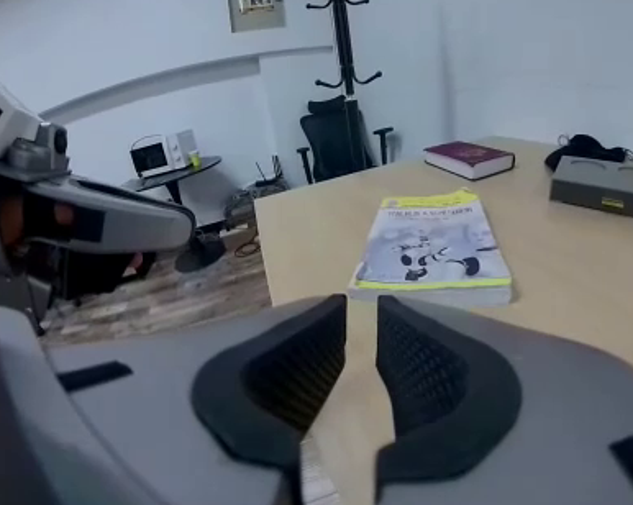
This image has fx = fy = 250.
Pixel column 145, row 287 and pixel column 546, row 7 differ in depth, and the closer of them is pixel column 546, row 7.
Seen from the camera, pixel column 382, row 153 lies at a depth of 1.56 metres.
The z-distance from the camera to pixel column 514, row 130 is 0.68 metres.
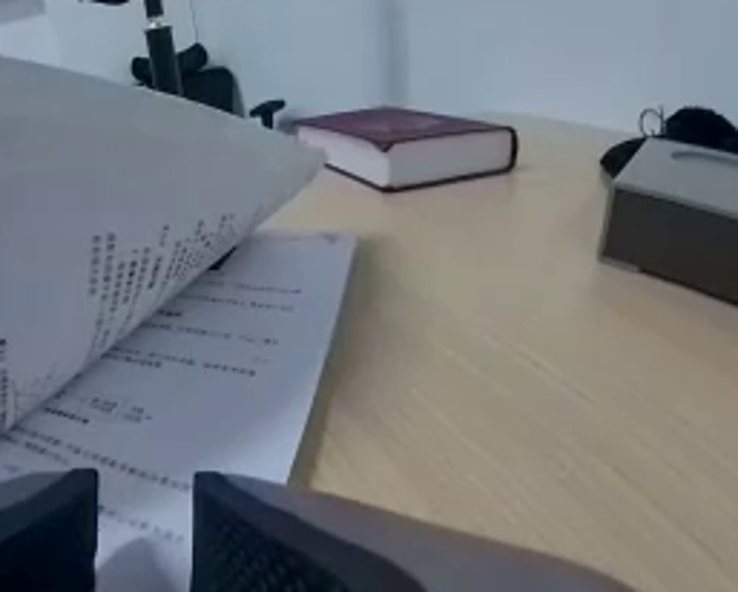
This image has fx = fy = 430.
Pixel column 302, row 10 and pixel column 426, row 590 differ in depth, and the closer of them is pixel column 426, row 590.
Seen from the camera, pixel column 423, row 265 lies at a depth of 0.27 metres.
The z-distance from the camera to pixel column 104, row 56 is 1.50 metres.
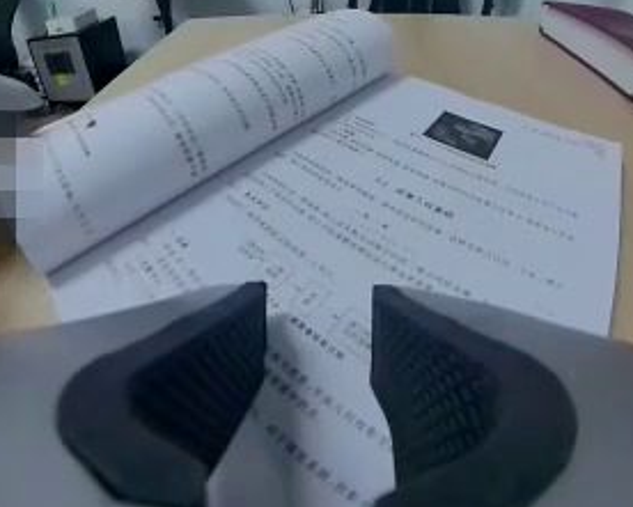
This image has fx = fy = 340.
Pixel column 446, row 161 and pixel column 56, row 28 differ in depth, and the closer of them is pixel column 446, row 161.
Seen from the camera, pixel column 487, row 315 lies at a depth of 0.09 metres.
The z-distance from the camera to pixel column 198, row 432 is 0.09 metres.
